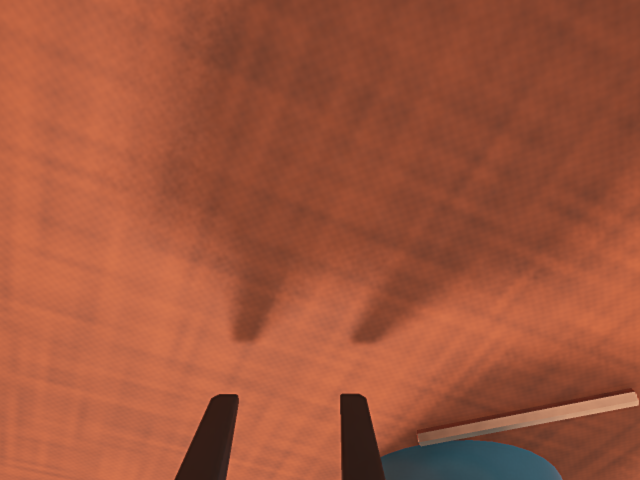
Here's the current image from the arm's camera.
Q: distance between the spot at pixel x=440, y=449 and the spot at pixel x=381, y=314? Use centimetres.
5.9cm
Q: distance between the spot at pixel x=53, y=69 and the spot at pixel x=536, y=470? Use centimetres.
16.3cm
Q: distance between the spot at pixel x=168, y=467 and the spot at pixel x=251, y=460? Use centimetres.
2.9cm
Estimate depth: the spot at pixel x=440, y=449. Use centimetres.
14.0cm
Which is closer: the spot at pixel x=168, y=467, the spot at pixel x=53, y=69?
The spot at pixel x=53, y=69
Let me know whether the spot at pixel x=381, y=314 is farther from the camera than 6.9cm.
Yes
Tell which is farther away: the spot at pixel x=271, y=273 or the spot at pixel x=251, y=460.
The spot at pixel x=251, y=460
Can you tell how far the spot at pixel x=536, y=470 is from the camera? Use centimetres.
13.8cm
